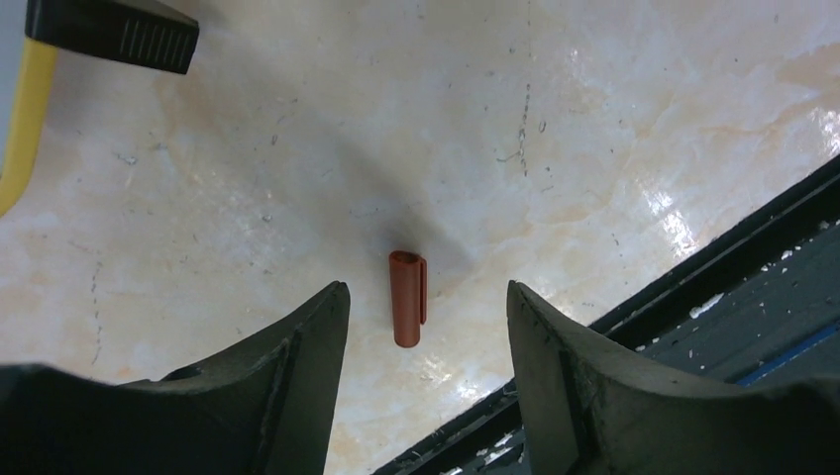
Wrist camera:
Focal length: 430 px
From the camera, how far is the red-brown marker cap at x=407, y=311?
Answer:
Looks like 17cm.
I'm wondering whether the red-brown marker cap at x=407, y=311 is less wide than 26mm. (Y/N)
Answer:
Y
